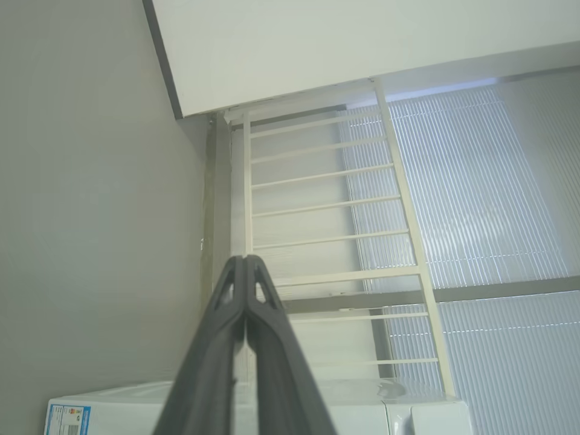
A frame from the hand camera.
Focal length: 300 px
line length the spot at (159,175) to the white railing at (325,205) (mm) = 707
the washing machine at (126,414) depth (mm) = 506
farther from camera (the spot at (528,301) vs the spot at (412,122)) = spot at (412,122)
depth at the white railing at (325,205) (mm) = 1335
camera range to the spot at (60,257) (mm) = 609
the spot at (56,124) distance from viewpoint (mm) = 638
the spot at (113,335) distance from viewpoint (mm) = 721
